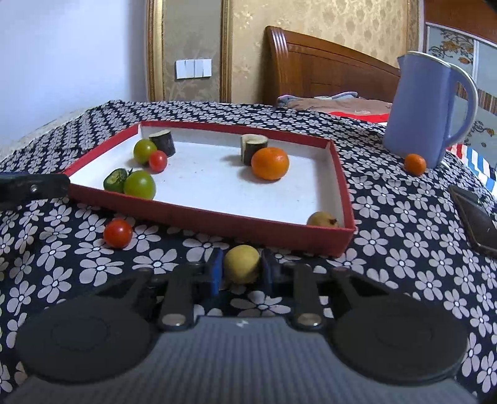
Operator: Out of the blue kettle at (418, 126) and the small orange at (270, 163), which is closer in?
[A] the blue kettle [B] the small orange
Robot: [B] the small orange
Operator: What's the distance to the red tomato at (118, 233) from the camera position?
[A] 13.0 inches [B] 7.0 inches
Robot: [B] 7.0 inches
Operator: Judging from the image, how far is the red tomato at (118, 233) from the blue kettle at (418, 126)?
[A] 29.1 inches [B] 20.4 inches [C] 14.3 inches [D] 41.6 inches
Robot: [B] 20.4 inches
Operator: Jaw opening for the small orange at (270, 163)?
[A] 0.8 inches [B] 1.7 inches [C] 0.2 inches [D] 0.4 inches
Robot: [B] 1.7 inches
